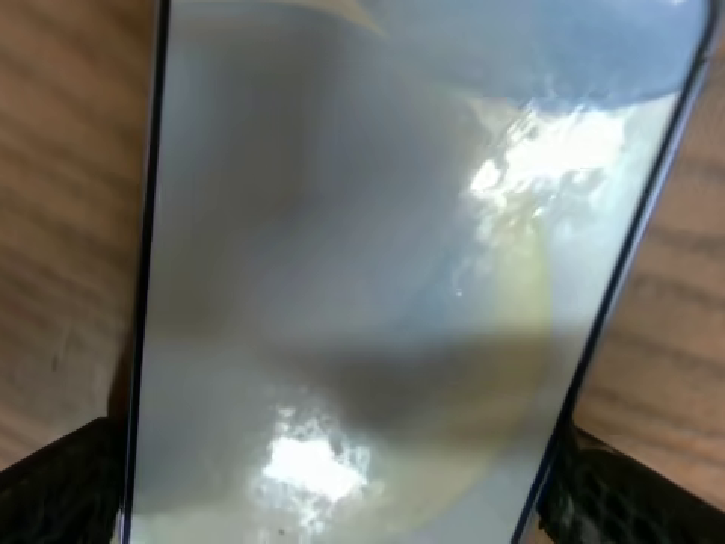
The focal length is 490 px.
In three-dimensional space, how far apart are the phone located at 369,272 and the spot at 417,174? No need to be exact. Reply in plain English.
Answer:
About 2 centimeters apart.
Range to the spot at 59,59? No need to be exact. Reply in plain English.
Answer:
It's roughly 8 centimeters from the lens.
Estimate how far from the lens the phone located at 369,272 is. No need to be exact. Reply in plain English.
Answer:
Its depth is about 9 centimeters.
Give the depth of the spot at 583,35 relative to the camera. No need to be exact. Reply in plain English.
Answer:
Close to 8 centimeters.
